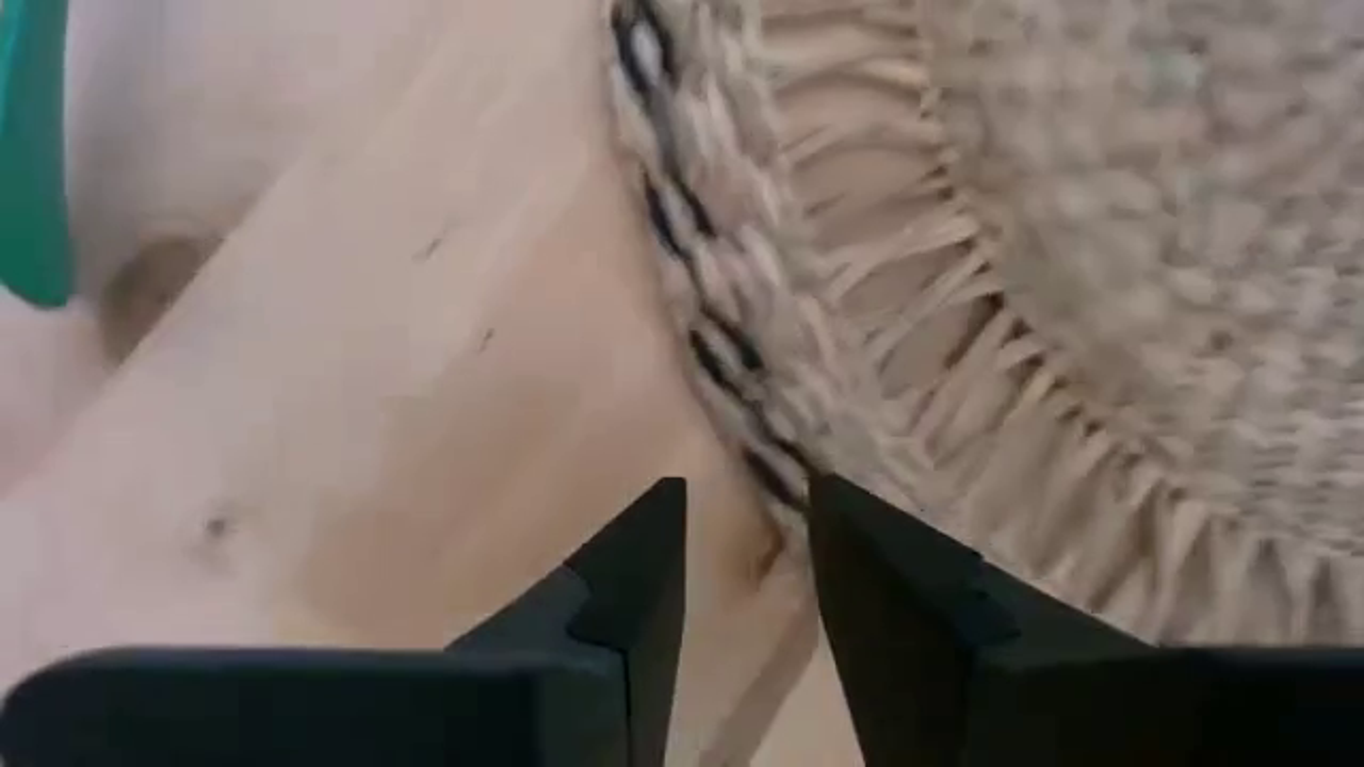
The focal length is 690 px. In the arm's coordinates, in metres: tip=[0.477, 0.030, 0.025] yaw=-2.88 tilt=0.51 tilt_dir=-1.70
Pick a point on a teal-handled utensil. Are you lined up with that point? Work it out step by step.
Teal-handled utensil: at (35, 237)
Spot straight below the gripper: (718, 505)
Gap right in the image ≈ -0.112 m
Gap up in the image ≈ 0.043 m
Image right, in the arm's axes = (cos(yaw), sin(yaw)) = (cos(-2.88), sin(-2.88)) = (-0.966, -0.259)
Image up, in the arm's axes = (-sin(yaw), cos(yaw)) = (0.259, -0.966)
Move = gap right × image right + gap up × image up = -0.112 × (-0.966, -0.259) + 0.043 × (0.259, -0.966) = (0.119, -0.013) m
Goal = tip + move = (0.477, 0.030) + (0.119, -0.013) = (0.596, 0.017) m
Distance to move = √(0.119² + (-0.013)²) = 0.120 m
Lined up (within 0.02 m)? 0.120 ≥ 0.02, so no
